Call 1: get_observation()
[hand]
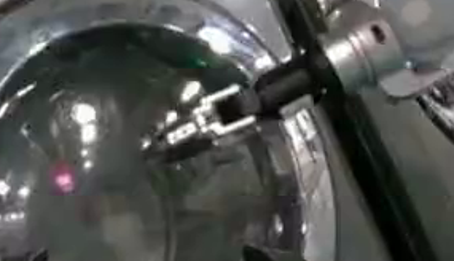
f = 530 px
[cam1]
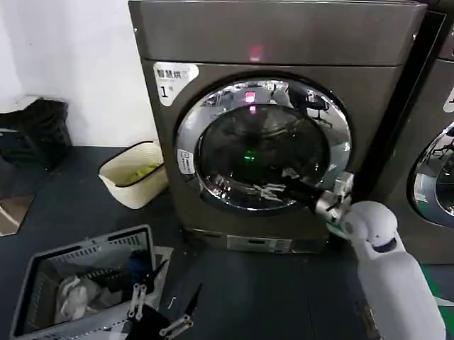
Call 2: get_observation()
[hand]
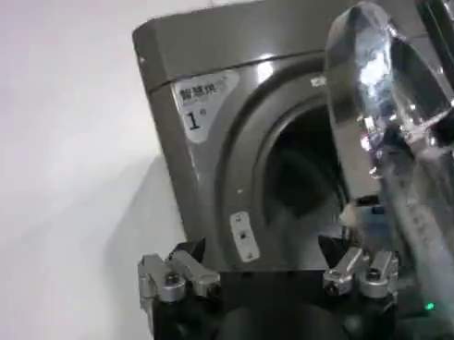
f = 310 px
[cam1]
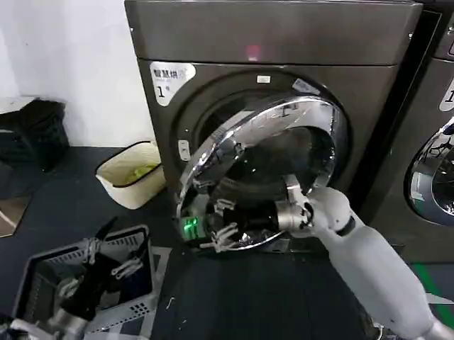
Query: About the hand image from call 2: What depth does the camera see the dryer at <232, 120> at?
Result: It's 56.9 cm away.
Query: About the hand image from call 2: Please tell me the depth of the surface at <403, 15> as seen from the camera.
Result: 70.1 cm or so.
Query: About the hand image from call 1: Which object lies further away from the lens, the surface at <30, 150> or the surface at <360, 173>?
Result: The surface at <360, 173> is the more distant one.
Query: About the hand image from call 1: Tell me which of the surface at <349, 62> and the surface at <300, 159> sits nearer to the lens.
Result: The nearer one is the surface at <349, 62>.
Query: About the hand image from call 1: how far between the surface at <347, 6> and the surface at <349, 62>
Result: About 6.0 cm apart.
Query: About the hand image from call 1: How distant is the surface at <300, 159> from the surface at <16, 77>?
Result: About 38.9 cm.
